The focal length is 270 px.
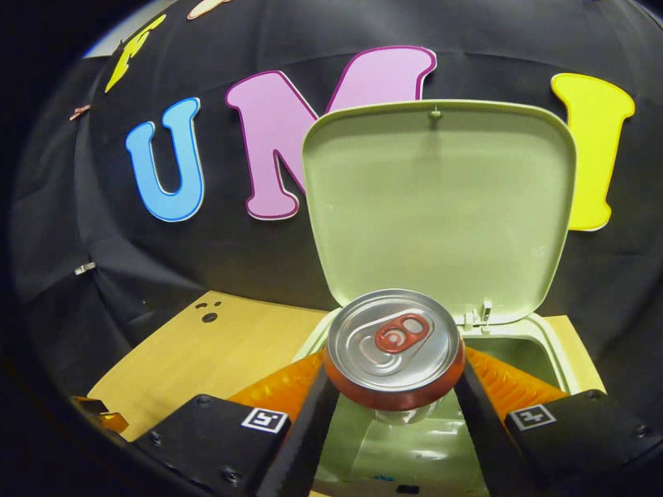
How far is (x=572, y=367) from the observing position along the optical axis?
11.28 inches

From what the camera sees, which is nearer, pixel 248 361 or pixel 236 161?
pixel 236 161

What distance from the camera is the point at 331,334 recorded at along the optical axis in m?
0.106

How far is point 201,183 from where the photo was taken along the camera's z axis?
1.619 feet

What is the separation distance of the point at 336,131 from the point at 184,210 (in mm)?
530

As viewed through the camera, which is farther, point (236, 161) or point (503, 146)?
point (236, 161)

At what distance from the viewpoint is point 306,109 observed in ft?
1.124

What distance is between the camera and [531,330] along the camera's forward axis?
0.157m

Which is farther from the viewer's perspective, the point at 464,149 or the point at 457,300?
the point at 457,300

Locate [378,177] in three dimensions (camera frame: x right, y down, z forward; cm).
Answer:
(3.0, -5.5, 16.8)

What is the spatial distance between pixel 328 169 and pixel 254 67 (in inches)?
13.72

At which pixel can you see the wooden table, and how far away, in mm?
(198, 356), 564 mm

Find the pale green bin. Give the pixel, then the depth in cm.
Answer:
[547, 347], 13.3 cm

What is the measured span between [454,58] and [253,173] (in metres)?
0.388

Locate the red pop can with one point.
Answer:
[393,347]

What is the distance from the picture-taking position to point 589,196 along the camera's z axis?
244 mm

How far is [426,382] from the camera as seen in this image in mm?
78

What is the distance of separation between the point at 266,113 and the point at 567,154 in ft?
1.356

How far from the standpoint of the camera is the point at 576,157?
0.319ft

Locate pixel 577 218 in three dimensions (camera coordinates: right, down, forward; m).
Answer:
(0.385, -0.053, 0.273)
